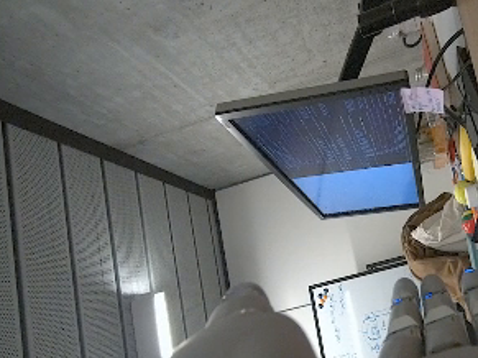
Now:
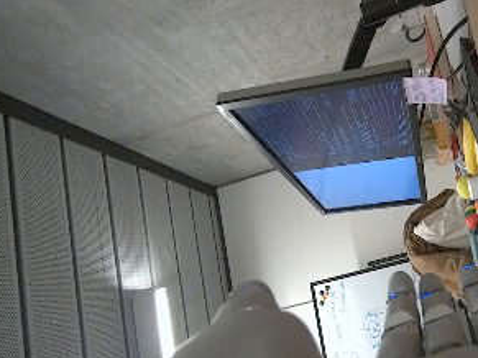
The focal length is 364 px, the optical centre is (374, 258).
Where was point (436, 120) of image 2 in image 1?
[433, 124]
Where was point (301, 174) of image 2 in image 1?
[299, 181]
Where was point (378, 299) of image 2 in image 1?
[377, 303]
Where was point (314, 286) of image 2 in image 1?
[312, 289]
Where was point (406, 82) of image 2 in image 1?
[403, 92]
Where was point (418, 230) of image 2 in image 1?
[415, 234]
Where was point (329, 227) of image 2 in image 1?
[327, 231]
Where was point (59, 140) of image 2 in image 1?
[58, 146]
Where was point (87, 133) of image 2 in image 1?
[85, 139]
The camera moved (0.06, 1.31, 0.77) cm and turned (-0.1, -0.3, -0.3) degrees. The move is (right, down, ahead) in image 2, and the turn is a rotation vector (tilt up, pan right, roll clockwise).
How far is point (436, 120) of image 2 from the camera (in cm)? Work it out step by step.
In image 1: (433, 124)
Lens distortion: small, but non-square pixels can throw off triangulation
Estimated depth ≈ 151.6 cm
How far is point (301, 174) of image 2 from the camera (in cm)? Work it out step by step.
In image 1: (299, 181)
Lens distortion: small, but non-square pixels can throw off triangulation
Estimated depth ≈ 98.6 cm
